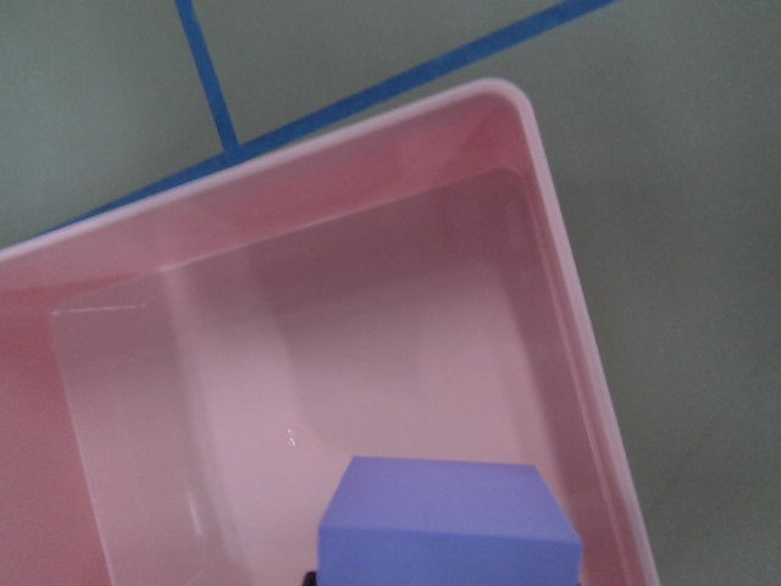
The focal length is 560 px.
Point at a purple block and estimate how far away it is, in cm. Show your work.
Location: (405, 521)
Edges: (321, 521), (568, 521)
Span in pixels = 568 - 321 = 247 px
True span: about 5.4 cm
Depth = focal length * true span / span in pixels = 560 * 5.4 / 247 = 12.2 cm
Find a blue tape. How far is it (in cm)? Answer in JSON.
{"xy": [210, 92], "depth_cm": 32.0}
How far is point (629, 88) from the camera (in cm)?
25.8
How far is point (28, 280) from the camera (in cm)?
28.2
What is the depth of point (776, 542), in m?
0.252
